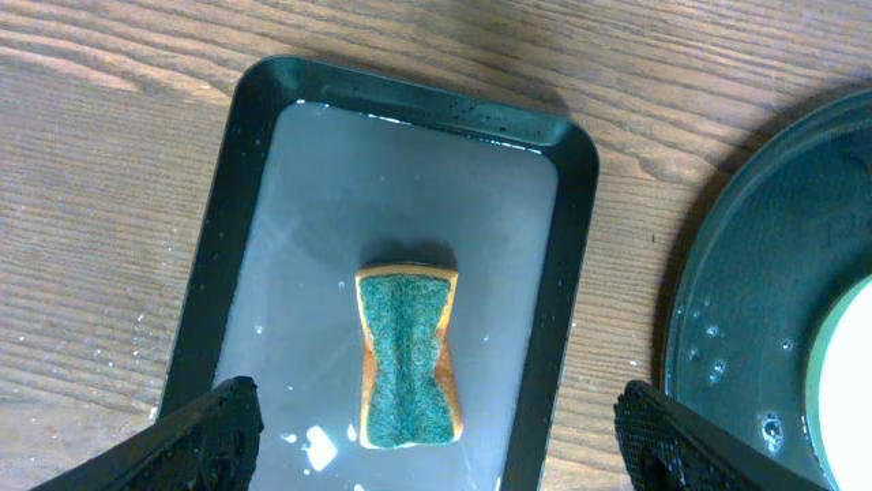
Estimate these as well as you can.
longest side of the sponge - 9.1 cm
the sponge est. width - 4.4 cm
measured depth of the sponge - 22.5 cm
